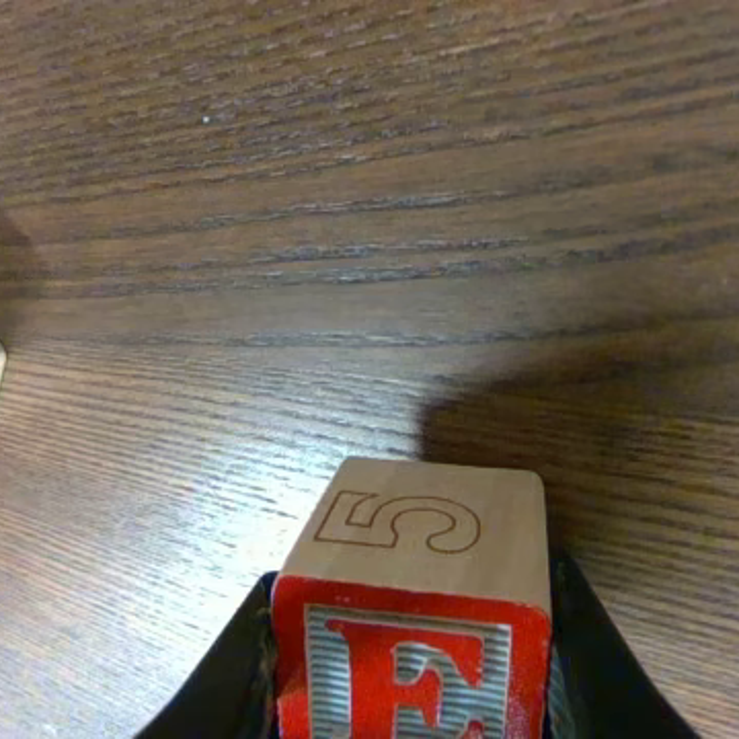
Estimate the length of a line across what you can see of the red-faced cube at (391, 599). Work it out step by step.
Physical size ≈ 3.0 cm
Edges: (274, 599), (549, 599)
Apparent size = 549 - 274 = 275 px
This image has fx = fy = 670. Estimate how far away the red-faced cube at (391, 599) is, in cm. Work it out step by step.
Distance = focal length × physical size / apparent size = 670 × 3.0 / 275 = 7.3 cm
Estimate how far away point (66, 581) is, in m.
0.173
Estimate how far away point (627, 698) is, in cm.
6.0
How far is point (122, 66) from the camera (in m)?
0.117
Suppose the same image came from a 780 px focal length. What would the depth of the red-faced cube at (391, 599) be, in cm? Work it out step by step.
Distance = focal length × physical size / apparent size = 780 × 3.0 / 275 = 8.5 cm
